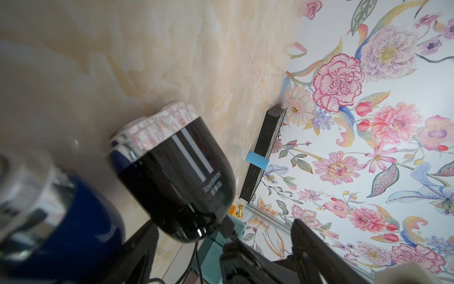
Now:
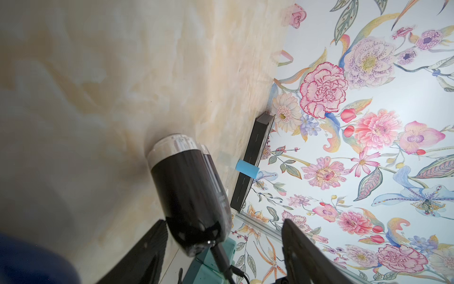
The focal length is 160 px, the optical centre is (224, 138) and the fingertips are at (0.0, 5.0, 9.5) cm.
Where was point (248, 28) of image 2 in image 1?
[261, 21]
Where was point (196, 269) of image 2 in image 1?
[208, 246]
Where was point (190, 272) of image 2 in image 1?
[203, 247]
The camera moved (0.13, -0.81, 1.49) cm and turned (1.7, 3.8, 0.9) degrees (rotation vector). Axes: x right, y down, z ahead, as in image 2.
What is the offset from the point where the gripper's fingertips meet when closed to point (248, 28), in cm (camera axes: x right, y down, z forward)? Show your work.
Same point in image 1: (261, 21)
Lens distortion: small
Corrected for the turn = (261, 21) rotated by (-1.7, -3.8, -0.9) degrees = (248, 29)
Shift in y = 29 - 28 = 1 px, too small to triangulate
Depth by eye ≈ 18.9 cm
Right of the camera ≈ 2.8 cm
Down from the camera ≈ -12.3 cm
From the fingertips = (right, down, depth) - fingertips = (2.8, -12.3, 18.9) - (0.0, 5.0, 9.5) = (2.8, -17.3, 9.4) cm
Between the fingers? no
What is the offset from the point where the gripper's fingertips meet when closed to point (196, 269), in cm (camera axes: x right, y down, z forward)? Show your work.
Same point in image 1: (208, 246)
Lens distortion: small
Corrected for the turn = (208, 246) rotated by (-1.7, -3.8, -0.9) degrees = (199, 254)
Shift in y = 254 - 269 = -15 px
Pixels from centre = 254 - 138 = 116 px
Depth = (focal length × move down - pixels from centre × move ahead) / shift = (160 × (-0.81) - 116 × 1.49) / (-15) = (-129.6 - 172.84) / (-15) = -302.44 / (-15) = 20.2 cm
Right of the camera ≈ -3.7 cm
Down from the camera ≈ 15.6 cm
From the fingertips = (right, down, depth) - fingertips = (-3.7, 15.6, 20.2) - (0.0, 5.0, 9.5) = (-3.7, 10.6, 10.7) cm
Between the fingers? no
